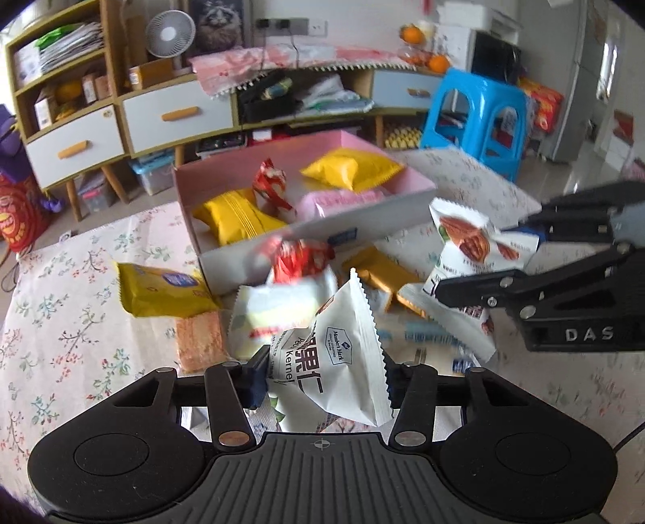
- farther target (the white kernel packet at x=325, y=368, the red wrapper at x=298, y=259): red wrapper
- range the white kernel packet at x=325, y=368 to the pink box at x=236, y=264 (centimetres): 14.4
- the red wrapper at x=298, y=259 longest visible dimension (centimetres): 4.3
